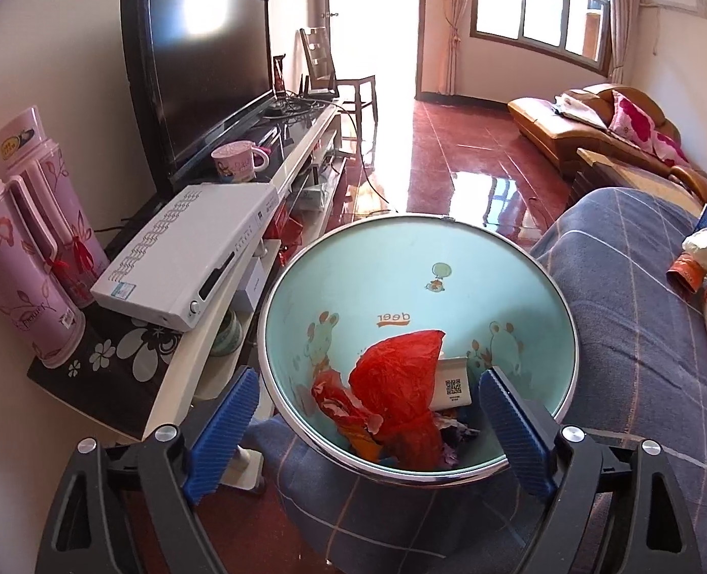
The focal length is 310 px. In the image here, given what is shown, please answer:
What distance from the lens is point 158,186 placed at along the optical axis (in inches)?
21.82

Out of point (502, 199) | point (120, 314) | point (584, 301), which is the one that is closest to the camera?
point (584, 301)

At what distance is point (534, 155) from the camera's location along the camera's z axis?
77.19 inches

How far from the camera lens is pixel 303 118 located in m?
1.05

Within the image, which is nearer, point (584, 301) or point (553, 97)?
point (584, 301)

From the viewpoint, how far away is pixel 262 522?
58.3 centimetres

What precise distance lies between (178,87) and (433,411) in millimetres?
751

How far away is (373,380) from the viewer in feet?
0.94

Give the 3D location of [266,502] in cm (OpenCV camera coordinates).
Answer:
(-22.0, 53.0, 61.7)

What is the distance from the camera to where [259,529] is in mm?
569

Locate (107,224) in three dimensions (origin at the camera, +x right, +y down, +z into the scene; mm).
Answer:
(-587, -146, 565)

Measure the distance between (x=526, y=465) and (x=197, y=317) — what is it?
0.41 metres

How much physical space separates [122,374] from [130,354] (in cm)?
3.5

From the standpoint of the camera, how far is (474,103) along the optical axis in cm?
286.7

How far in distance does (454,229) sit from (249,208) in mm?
369

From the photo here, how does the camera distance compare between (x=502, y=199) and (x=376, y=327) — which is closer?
(x=376, y=327)

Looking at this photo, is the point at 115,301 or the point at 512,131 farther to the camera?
the point at 512,131

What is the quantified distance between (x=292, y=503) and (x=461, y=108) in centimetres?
349.6

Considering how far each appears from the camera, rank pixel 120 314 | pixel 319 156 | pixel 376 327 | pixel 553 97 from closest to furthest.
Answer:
pixel 376 327, pixel 120 314, pixel 319 156, pixel 553 97

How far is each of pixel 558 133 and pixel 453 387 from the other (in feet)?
6.48

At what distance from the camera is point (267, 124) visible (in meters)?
1.02

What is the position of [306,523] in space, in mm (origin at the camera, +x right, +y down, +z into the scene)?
(-58, 272, 284)

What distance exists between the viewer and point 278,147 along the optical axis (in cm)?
84.5
